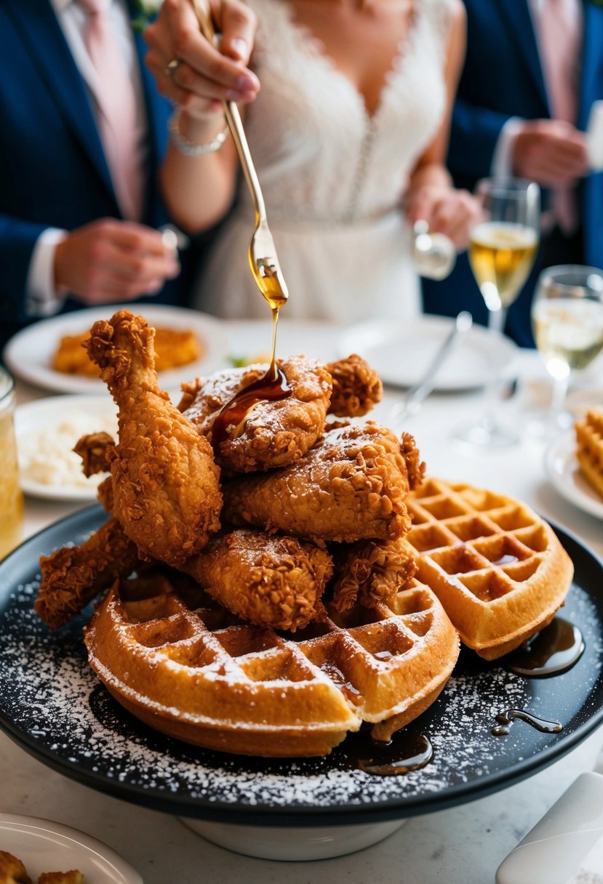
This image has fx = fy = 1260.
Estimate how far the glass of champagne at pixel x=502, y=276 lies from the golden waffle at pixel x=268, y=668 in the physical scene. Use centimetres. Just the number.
52.6

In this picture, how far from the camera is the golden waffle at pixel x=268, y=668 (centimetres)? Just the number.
63.7

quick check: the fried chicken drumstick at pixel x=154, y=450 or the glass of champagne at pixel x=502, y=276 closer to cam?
fried chicken drumstick

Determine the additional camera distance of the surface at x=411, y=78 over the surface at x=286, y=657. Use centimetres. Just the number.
69.1

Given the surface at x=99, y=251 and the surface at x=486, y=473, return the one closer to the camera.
surface at x=486, y=473

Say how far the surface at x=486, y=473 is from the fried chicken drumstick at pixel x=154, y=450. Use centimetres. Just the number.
34.5

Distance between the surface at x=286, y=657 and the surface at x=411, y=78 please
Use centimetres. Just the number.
85.9

